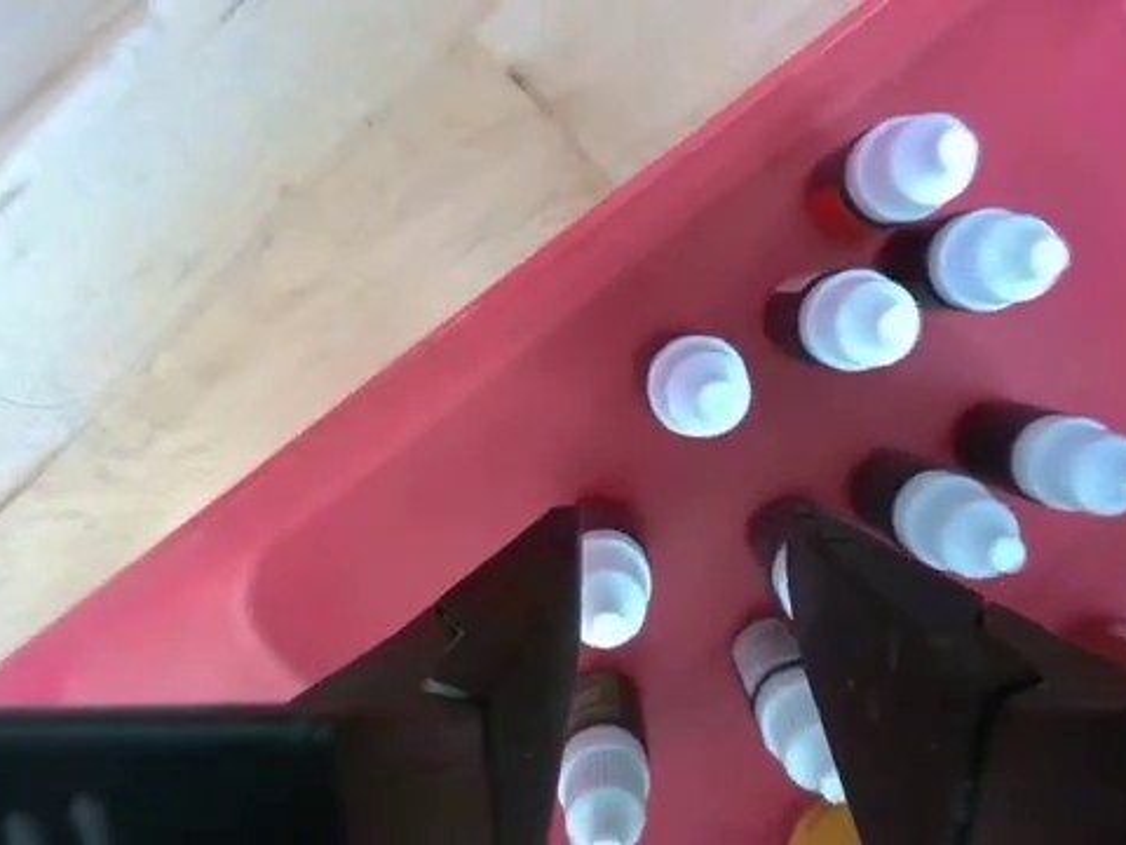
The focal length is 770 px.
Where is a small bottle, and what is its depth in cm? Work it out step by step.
Location: (1045, 454)
Endpoints: (1051, 505), (1069, 415)
Span in pixels = √((1069 - 1051)² + (505 - 415)²) = 92 px
Real span ≈ 1.7 cm
Depth = focal length · real span / span in pixels = 770 · 1.7 / 92 = 14.2 cm
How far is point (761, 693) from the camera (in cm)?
15.1
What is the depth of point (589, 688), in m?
0.17
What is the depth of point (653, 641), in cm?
17.5
